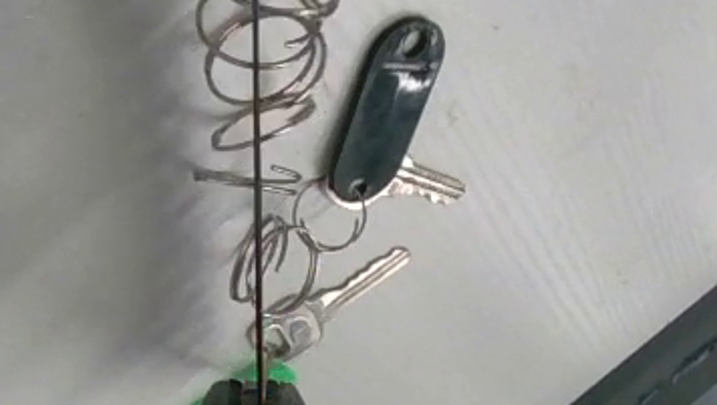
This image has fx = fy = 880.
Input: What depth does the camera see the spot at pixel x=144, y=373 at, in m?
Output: 0.238 meters
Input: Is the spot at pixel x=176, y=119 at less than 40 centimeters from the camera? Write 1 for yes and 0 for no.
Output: 1
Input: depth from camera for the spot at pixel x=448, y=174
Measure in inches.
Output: 10.2 inches
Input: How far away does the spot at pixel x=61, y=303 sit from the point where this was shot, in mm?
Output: 206 millimeters
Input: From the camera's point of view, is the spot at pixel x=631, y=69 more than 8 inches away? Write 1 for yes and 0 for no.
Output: 1
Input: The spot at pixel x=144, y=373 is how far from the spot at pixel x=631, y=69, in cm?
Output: 17.1 centimeters
